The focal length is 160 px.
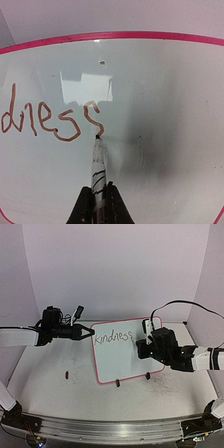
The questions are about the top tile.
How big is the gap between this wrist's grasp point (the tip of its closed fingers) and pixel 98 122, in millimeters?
61

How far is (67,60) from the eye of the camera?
124 mm

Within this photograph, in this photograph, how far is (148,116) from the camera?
0.131 m

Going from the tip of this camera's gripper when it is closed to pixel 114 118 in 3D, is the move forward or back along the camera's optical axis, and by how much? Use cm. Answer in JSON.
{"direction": "forward", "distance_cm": 4.0}

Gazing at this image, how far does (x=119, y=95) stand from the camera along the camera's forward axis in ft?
0.421

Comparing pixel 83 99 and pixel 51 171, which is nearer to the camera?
pixel 83 99

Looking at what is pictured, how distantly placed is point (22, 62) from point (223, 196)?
26.8 centimetres

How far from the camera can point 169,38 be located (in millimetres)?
113

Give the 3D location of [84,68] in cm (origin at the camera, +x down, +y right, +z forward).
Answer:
(-3.5, -2.2, 12.5)

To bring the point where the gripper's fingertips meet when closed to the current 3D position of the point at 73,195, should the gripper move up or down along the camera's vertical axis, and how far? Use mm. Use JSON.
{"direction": "down", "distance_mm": 44}

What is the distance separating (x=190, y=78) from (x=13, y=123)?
0.567 feet

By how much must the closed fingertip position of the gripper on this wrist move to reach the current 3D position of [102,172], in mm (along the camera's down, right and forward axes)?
(-11, 0, 9)

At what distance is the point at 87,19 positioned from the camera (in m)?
0.497

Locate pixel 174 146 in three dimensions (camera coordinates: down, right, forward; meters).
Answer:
(0.031, 0.057, 0.136)

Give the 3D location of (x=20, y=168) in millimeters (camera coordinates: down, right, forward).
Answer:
(67, -106, 160)

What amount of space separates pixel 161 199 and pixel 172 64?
5.45 inches

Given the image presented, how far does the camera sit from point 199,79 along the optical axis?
0.119 meters

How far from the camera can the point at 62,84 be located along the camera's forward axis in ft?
0.425

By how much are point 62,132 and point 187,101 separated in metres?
0.113

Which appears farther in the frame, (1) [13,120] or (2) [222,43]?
(1) [13,120]

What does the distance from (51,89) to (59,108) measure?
18mm

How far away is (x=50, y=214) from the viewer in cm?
17.9

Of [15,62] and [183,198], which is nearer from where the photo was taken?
[15,62]

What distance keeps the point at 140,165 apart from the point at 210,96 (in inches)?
3.47

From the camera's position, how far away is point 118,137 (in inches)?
5.44
